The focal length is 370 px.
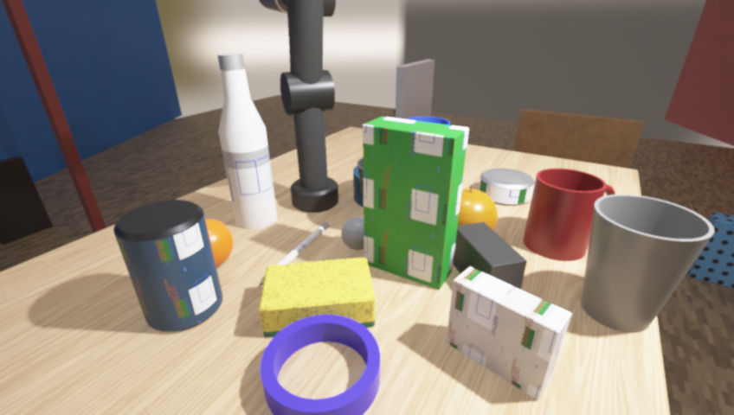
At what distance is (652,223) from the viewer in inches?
14.45

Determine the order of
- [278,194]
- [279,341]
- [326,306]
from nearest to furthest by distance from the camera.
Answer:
[279,341]
[326,306]
[278,194]

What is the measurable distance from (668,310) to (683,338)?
0.169 m

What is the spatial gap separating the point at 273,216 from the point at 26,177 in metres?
2.491

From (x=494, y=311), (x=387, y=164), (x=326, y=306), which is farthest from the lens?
(x=387, y=164)

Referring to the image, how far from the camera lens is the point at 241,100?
0.471 metres

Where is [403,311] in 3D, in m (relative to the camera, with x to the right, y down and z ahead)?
(0.038, 0.107, 0.384)

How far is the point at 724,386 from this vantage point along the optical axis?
1.316 meters

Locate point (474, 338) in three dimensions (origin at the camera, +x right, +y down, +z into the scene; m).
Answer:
(0.092, 0.112, 0.318)

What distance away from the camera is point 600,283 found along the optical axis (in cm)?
35.2

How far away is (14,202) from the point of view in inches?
85.55

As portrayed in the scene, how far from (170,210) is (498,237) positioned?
0.338m

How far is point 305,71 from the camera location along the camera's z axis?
493 millimetres

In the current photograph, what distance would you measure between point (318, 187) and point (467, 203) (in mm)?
231

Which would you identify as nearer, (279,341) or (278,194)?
(279,341)

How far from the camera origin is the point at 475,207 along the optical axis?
460 mm

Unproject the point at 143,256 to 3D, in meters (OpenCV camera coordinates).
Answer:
(-0.190, 0.041, 0.317)

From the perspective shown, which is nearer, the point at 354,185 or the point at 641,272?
the point at 641,272

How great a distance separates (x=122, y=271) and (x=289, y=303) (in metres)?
0.247

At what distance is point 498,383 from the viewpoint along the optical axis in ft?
1.010

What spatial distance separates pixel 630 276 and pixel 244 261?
16.01 inches

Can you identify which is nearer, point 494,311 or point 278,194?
point 494,311

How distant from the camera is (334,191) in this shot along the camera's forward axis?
0.582 metres
